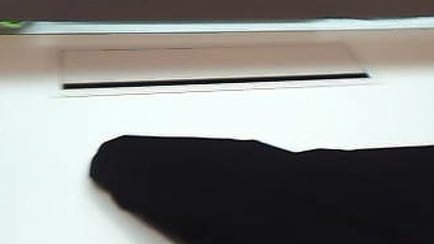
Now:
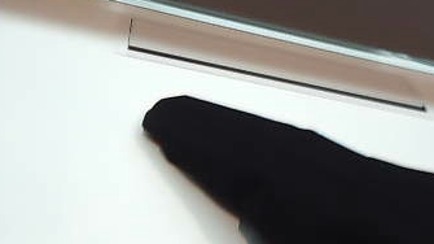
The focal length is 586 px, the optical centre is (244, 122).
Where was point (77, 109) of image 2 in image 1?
[21, 175]
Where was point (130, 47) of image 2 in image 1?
[64, 85]
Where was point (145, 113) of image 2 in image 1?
[90, 162]
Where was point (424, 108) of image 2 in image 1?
[366, 74]
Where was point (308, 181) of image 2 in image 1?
[255, 203]
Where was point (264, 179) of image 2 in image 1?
[211, 217]
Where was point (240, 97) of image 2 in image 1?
[183, 113]
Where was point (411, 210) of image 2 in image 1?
[359, 204]
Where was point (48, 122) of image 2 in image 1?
out of view
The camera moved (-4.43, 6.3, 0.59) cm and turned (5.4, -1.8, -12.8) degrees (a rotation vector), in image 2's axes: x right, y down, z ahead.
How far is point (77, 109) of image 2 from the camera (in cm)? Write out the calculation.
In image 1: (21, 175)
Lens distortion: small
Corrected for the turn = (21, 175) rotated by (-5.4, 1.8, 12.8) degrees = (28, 181)
Disparity in y = 181 - 109 = 72 px
Pixels from centre = 181 - 122 = 59 px
Depth = (focal length * move down - pixels from centre * move ahead) / disparity = (586 * 6.3 - 59 * 0.59) / 72 = (3691.8 - 34.81) / 72 = 3656.99 / 72 = 50.8 cm
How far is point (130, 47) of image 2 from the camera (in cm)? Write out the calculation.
In image 1: (64, 85)
Lens distortion: small
Corrected for the turn = (64, 85) rotated by (-5.4, 1.8, 12.8) degrees = (91, 104)
Disparity in y = 104 - 47 = 57 px
Pixels from centre = 104 - 122 = -18 px
Depth = (focal length * move down - pixels from centre * move ahead) / disparity = (586 * 6.3 - (-18) * 0.59) / 57 = (3691.8 - (-10.62)) / 57 = 3702.42 / 57 = 65.0 cm
